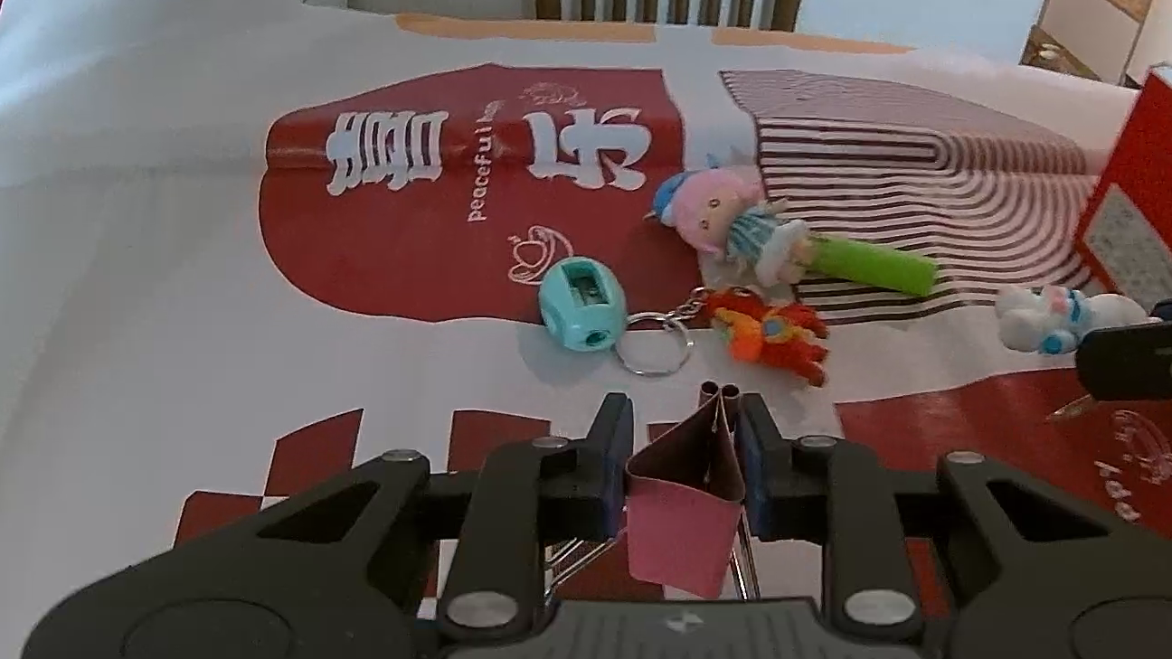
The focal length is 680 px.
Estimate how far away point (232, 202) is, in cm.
28.6
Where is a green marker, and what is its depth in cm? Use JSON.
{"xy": [875, 266], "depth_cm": 28.0}
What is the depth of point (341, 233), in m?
0.278
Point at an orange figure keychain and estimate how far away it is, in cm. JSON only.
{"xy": [771, 334], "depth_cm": 24.7}
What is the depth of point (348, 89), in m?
0.371
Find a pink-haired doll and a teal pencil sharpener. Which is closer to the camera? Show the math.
Pink-haired doll: at (735, 225), depth ≈ 27.8 cm
Teal pencil sharpener: at (581, 302), depth ≈ 24.6 cm
Compare the depths: 24.6 < 27.8
Answer: teal pencil sharpener
